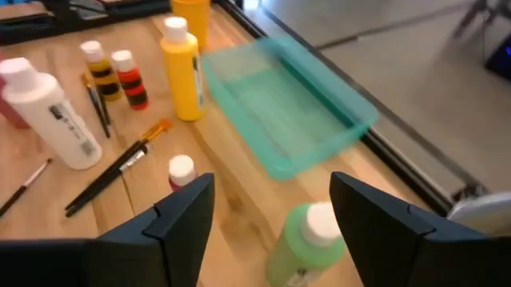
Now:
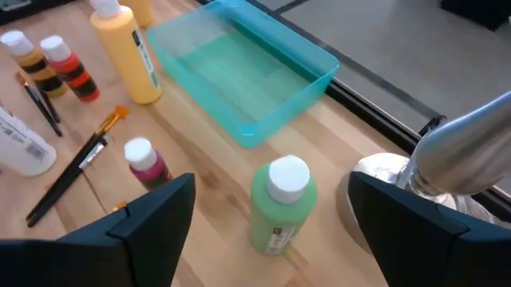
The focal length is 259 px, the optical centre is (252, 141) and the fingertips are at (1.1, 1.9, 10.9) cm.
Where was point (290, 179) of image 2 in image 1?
[325, 226]
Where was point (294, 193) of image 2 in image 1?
[325, 239]
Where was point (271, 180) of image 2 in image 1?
[306, 221]
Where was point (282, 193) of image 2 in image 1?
[314, 236]
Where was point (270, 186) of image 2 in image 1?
[304, 227]
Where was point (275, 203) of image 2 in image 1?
[306, 244]
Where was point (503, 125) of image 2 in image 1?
out of view
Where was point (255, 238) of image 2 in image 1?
[272, 272]
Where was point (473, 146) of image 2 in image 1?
out of view
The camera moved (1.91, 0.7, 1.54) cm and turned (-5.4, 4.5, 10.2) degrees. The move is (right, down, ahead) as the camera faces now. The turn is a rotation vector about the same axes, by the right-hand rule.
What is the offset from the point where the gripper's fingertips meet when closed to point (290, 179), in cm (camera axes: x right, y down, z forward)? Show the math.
Same point in image 1: (325, 226)
Lens distortion: small
With the camera's turn undone = (325, 226) rotated by (5.4, -4.5, -10.2) degrees = (313, 187)
Parallax in x = 313 - 290 = 23 px
Pixels from centre = 313 - 252 = 61 px
Depth = (focal length × move right - pixels from centre × move ahead) / parallax = (259 × 1.91 - 61 × 1.54) / 23 = (494.69 - 93.94) / 23 = 400.75 / 23 = 17.4 cm
Right of the camera = (x - centre x) × depth / focal length = (290 - 252) × 17.4 / 259 = 2.6 cm
Down from the camera = (y - centre y) × depth / focal length = (179 - 141) × 17.4 / 259 = 2.6 cm
From the fingertips = (right, down, depth) - fingertips = (2.6, 2.6, 17.4) - (1.1, 1.9, 10.9) = (1.5, 0.7, 6.5) cm
Between the fingers? no
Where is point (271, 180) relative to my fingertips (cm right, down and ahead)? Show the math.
Same point in image 1: (306, 221)
Lens distortion: small
With the camera's turn undone = (306, 221) rotated by (5.4, -4.5, -10.2) degrees = (295, 186)
Parallax in x = 295 - 271 = 24 px
Pixels from centre = 295 - 252 = 43 px
Depth = (focal length × move right - pixels from centre × move ahead) / parallax = (259 × 1.91 - 43 × 1.54) / 24 = (494.69 - 66.22) / 24 = 428.47 / 24 = 17.9 cm
Right of the camera = (x - centre x) × depth / focal length = (271 - 252) × 17.9 / 259 = 1.3 cm
Down from the camera = (y - centre y) × depth / focal length = (180 - 141) × 17.9 / 259 = 2.7 cm
From the fingertips = (right, down, depth) - fingertips = (1.3, 2.7, 17.9) - (1.1, 1.9, 10.9) = (0.2, 0.8, 7.0) cm
Between the fingers? no
